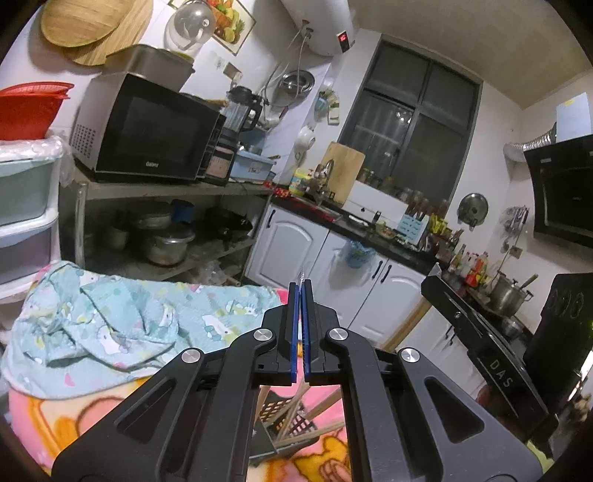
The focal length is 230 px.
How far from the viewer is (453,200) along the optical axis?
1607 millimetres

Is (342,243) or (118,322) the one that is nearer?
(118,322)

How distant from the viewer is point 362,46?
1570 mm

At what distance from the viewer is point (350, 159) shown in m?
1.794

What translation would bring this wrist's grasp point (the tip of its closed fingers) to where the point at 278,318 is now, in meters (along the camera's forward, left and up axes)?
(-0.041, 0.007, 0.001)

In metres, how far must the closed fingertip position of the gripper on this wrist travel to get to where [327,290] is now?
1.394

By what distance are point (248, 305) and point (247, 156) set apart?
29.85 inches

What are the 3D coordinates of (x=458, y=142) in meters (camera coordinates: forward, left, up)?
(1.579, -1.500, 0.870)

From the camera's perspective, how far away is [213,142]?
0.764 meters

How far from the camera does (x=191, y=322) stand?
418 millimetres

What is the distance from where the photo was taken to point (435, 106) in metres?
1.615

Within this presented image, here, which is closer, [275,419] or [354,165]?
[275,419]

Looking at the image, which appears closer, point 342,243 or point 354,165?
point 342,243

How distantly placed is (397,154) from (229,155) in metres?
1.569

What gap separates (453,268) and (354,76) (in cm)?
188.1

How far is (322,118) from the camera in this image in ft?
5.947

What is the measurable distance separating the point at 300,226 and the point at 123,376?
1.279 metres

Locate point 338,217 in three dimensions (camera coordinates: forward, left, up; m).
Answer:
(1.598, -0.302, 0.138)

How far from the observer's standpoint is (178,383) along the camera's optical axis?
4.9cm

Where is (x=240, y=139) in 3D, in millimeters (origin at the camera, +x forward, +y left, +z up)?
(1169, 307, 538)

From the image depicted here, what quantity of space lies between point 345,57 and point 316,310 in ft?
7.741

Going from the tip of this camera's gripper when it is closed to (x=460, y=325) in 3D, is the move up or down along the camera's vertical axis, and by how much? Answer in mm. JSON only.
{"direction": "down", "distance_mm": 25}

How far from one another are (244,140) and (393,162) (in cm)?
133.6

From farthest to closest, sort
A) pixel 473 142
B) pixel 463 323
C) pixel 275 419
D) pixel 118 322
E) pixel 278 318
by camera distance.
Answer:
pixel 473 142 > pixel 118 322 > pixel 275 419 > pixel 463 323 > pixel 278 318

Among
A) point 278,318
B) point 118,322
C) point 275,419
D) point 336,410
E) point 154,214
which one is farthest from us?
point 154,214

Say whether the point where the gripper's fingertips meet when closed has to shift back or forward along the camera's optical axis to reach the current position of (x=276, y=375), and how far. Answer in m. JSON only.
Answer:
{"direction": "back", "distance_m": 0.069}

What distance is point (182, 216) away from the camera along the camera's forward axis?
976mm
